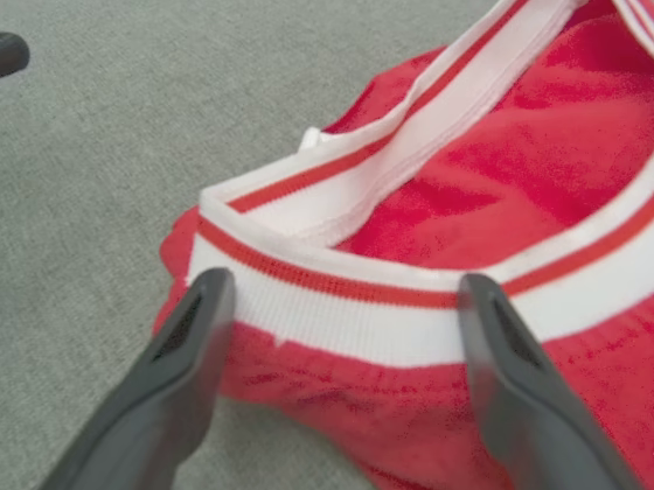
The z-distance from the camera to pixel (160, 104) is 21.6 cm.
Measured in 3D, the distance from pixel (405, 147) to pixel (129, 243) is 8.6 cm.
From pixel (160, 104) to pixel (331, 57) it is 7.1 cm.
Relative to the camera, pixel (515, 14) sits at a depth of 19.4 cm.
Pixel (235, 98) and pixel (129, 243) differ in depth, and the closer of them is pixel (129, 243).
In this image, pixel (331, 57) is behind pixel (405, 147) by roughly 6.7 cm.
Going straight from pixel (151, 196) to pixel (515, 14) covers 13.5 cm.
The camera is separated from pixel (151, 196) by 18.2 cm.
